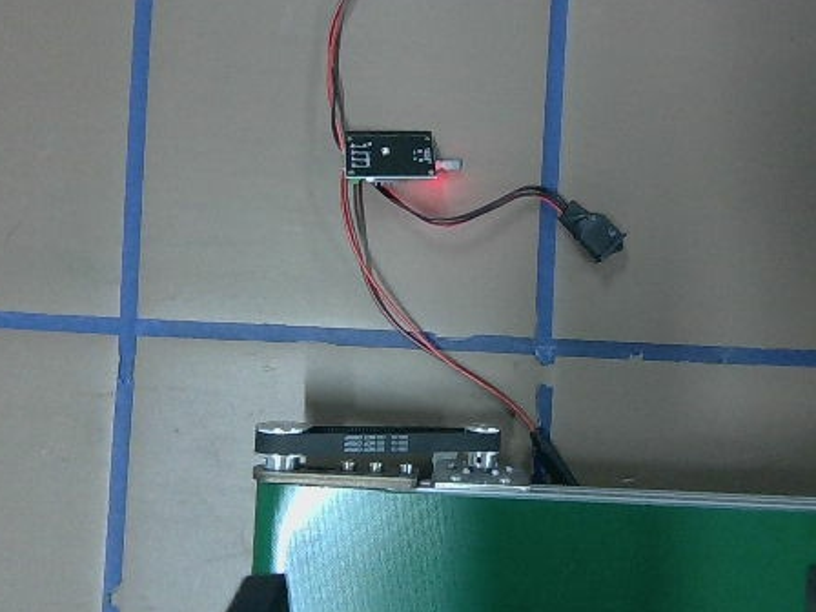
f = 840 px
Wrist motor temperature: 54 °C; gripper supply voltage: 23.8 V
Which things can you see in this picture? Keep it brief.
Conveyor belt, drive belt and pulleys, circuit board, wires, connector, tape
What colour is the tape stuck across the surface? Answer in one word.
Blue
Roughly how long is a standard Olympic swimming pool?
50 metres
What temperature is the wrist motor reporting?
54 °C
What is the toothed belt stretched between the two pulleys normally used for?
Transferring rotation between pulleys
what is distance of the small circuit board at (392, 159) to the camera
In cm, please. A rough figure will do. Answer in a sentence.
Relative to the camera, the small circuit board at (392, 159) sits at a depth of 47 centimetres.
